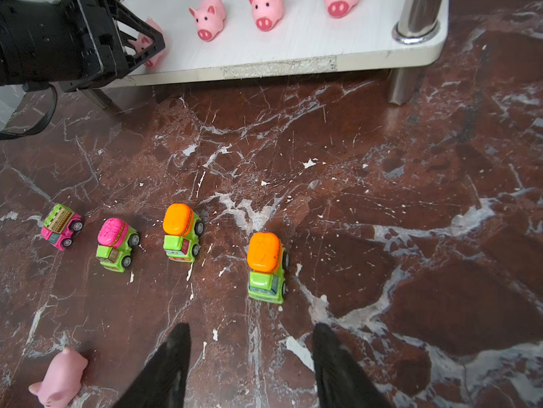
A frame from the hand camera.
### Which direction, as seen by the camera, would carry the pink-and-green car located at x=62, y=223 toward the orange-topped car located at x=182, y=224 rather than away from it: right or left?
Right.

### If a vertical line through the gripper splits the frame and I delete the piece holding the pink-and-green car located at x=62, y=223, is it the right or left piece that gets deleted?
Left.

